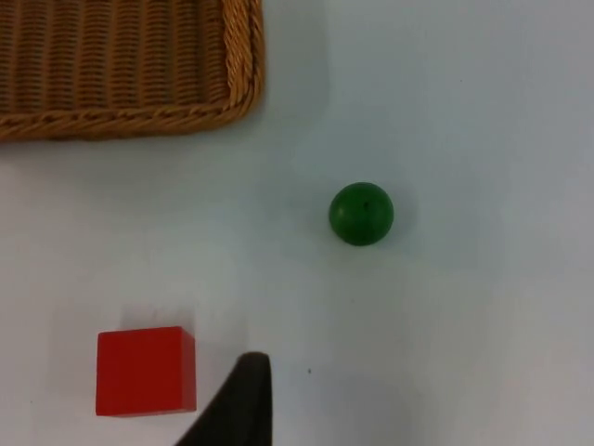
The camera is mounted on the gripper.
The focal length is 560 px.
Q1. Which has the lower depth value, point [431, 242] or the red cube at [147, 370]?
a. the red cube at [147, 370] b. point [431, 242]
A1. a

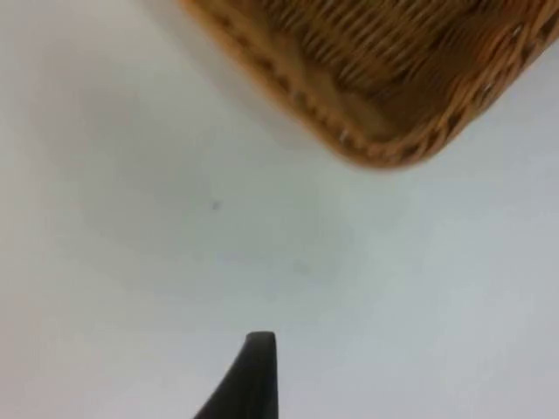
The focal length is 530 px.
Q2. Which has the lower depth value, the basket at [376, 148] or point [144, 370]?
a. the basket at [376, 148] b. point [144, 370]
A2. a

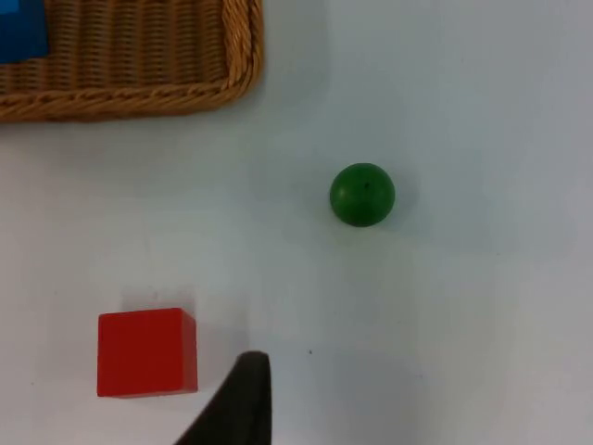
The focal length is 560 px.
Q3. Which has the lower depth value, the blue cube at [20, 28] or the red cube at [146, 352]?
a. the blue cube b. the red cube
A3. b

